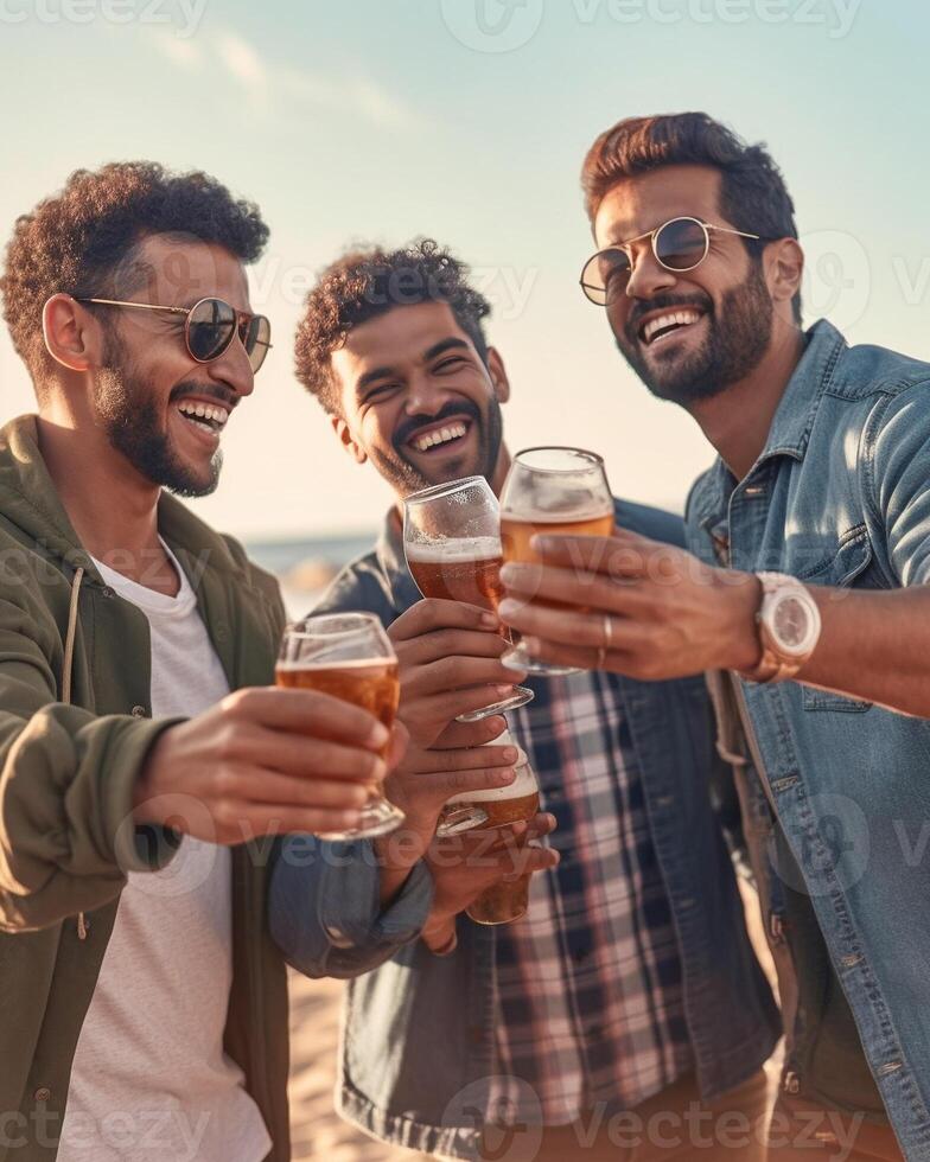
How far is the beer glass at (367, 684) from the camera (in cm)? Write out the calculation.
Opposite edges: (329, 614), (355, 840)
True span: about 13.3 cm
Apparent span = sqrt((355 - 329)^2 + (840 - 614)^2) = 227 px
Focal length: about 1430 px
Distance from the camera = focal length * true span / apparent span = 1430 * 13.3 / 227 = 83.8 cm
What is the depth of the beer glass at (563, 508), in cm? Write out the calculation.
Opposite edges: (556, 446), (556, 675)
True span: about 14.0 cm
Apparent span = 675 - 446 = 229 px
Distance from the camera = focal length * true span / apparent span = 1430 * 14.0 / 229 = 87.4 cm
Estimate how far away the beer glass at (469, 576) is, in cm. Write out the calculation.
Opposite edges: (441, 485), (482, 720)
True span: about 17.7 cm
Apparent span = sqrt((482 - 441)^2 + (720 - 485)^2) = 239 px
Distance from the camera = focal length * true span / apparent span = 1430 * 17.7 / 239 = 105.9 cm
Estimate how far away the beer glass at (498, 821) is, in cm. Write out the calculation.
Opposite edges: (517, 746), (476, 924)
True span: about 14.4 cm
Apparent span = sqrt((517 - 476)^2 + (924 - 746)^2) = 183 px
Distance from the camera = focal length * true span / apparent span = 1430 * 14.4 / 183 = 112.5 cm
